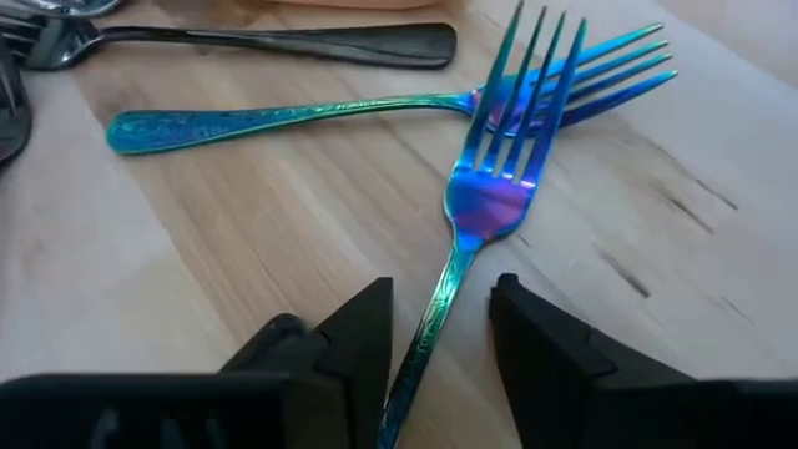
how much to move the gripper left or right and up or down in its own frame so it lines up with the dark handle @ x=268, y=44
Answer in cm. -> left: 5.3 cm, up: 6.5 cm
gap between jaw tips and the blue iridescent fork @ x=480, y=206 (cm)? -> 2.6 cm
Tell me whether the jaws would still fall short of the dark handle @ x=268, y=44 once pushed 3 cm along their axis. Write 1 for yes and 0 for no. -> 1
